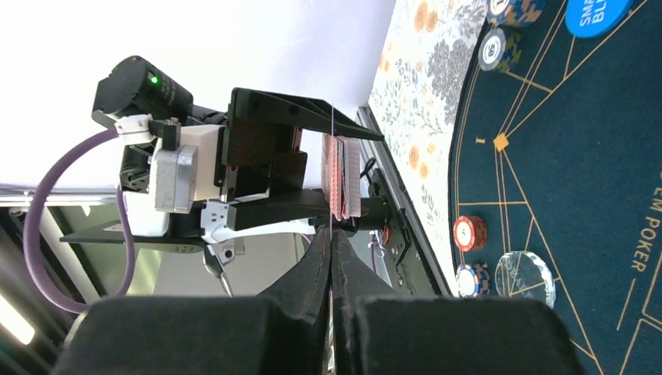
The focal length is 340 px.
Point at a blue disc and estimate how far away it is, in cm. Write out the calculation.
Location: (603, 19)
Endpoints: (565, 19), (621, 19)
Size in pixels = 621 - 565 = 56 px
Actual size ~ 4.1 cm
Distance from the camera = focal length * actual size / size in pixels = 340 * 4.1 / 56 = 24.9 cm
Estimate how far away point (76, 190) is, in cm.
85.5
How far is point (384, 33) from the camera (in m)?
0.714
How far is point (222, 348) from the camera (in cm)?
3.0
